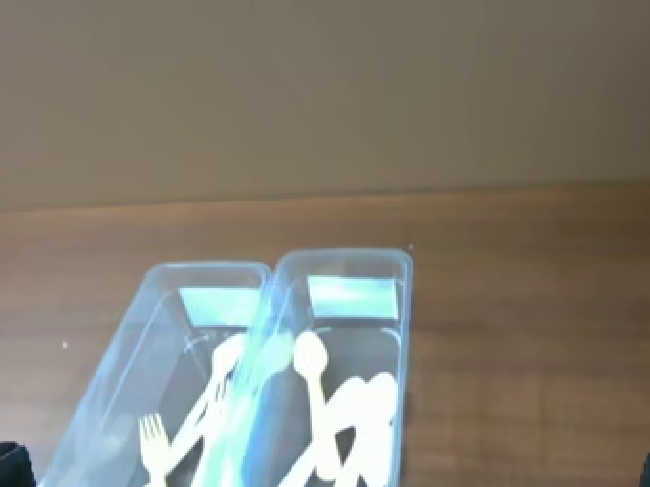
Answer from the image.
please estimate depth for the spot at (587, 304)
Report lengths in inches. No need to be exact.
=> Somewhere near 25 in.
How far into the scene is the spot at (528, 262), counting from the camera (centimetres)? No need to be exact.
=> About 68 cm.
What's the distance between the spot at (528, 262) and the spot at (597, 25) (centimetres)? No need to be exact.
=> Roughly 26 cm.
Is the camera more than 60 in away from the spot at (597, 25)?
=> no
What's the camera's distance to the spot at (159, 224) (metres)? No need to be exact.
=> 0.85 m.
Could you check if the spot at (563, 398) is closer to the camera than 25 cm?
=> no
